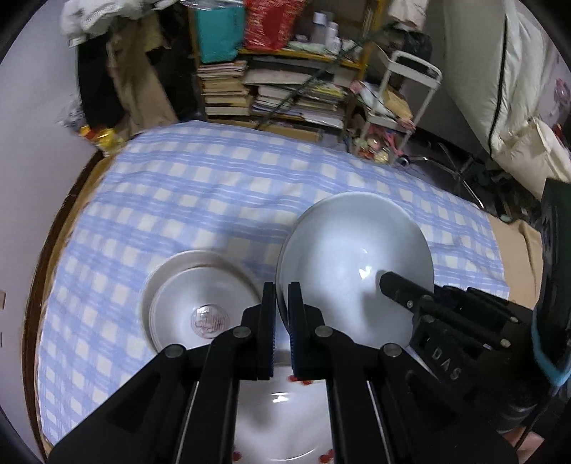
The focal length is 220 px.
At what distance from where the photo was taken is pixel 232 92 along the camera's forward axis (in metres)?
0.795

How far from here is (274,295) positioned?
109 mm

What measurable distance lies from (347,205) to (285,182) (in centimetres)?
20.6

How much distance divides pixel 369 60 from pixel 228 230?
2.829 ft

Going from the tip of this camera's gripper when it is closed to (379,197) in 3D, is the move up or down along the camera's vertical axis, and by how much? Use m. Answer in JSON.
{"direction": "up", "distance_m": 0.057}

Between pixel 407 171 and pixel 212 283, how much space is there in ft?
3.608

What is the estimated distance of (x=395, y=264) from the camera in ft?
0.504

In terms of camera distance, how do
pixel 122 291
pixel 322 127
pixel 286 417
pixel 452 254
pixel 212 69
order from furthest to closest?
pixel 322 127 > pixel 212 69 > pixel 452 254 > pixel 122 291 > pixel 286 417

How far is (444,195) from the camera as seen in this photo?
0.376m

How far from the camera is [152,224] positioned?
0.939 ft

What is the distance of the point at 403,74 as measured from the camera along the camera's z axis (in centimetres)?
48.2

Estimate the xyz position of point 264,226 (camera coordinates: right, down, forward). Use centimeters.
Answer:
(-2.5, -0.8, 29.9)

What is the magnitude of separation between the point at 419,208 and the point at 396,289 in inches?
10.77

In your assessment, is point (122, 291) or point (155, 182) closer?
point (122, 291)

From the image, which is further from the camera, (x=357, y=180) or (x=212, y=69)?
(x=212, y=69)

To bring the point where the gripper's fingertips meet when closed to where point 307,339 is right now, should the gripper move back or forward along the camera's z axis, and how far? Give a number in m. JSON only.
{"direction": "back", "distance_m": 0.056}

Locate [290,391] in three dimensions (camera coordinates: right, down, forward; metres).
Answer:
(0.009, 0.187, 0.210)

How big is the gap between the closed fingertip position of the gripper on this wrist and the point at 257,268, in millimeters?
144

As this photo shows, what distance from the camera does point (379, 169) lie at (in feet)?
1.271

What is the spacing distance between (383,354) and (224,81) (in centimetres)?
99.6

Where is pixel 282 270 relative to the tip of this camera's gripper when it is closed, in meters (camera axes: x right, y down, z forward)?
(0.000, -0.013, -0.008)

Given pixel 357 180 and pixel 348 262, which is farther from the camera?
pixel 357 180

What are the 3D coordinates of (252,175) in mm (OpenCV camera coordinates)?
(-47, -90, 339)

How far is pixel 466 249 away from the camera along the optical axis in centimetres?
30.6

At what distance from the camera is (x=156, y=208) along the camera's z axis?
300mm

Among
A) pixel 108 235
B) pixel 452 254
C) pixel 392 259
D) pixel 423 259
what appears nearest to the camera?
pixel 423 259

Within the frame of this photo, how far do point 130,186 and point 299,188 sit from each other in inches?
11.61
